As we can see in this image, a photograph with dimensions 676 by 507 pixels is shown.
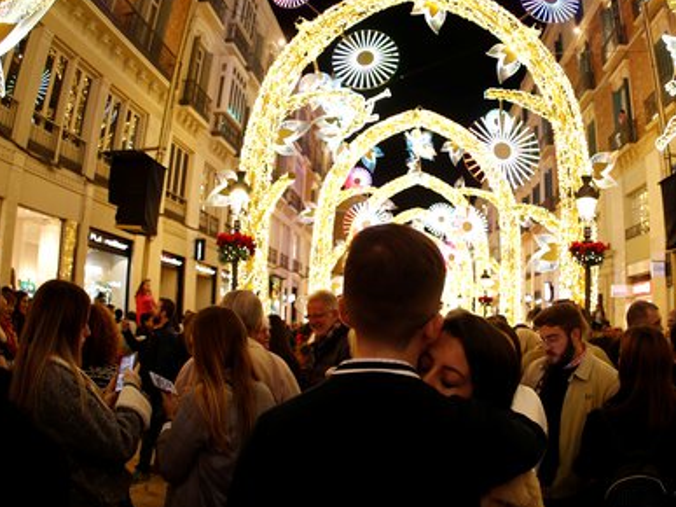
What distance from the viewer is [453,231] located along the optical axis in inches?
992

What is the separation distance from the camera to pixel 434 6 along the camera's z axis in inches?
415

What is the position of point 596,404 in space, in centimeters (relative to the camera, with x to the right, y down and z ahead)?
(162, 95, 313)

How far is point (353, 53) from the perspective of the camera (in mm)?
15256

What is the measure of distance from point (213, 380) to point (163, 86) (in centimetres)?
2082

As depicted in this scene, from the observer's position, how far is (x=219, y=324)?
10.1ft

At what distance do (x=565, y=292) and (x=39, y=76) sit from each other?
46.6ft

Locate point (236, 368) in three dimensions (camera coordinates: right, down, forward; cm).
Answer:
(-54, 64, 302)

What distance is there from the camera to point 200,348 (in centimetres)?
301

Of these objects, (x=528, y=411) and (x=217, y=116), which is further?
(x=217, y=116)

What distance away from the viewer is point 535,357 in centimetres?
413

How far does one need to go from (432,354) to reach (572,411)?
6.60 feet

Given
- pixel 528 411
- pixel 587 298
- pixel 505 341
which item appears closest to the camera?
pixel 505 341

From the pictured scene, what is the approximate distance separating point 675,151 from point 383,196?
11.6 metres

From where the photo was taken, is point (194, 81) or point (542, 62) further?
point (194, 81)

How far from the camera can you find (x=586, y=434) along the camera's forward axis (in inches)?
109

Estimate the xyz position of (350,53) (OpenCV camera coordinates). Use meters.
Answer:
(0.43, -5.43, 15.30)

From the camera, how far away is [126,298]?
19.9 metres

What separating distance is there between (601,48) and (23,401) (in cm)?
2922

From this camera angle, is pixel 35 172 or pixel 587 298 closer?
pixel 587 298

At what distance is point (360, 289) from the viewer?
1.31 m

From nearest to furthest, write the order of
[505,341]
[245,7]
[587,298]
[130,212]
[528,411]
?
[505,341]
[528,411]
[587,298]
[130,212]
[245,7]

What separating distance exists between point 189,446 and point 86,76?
17.8 m
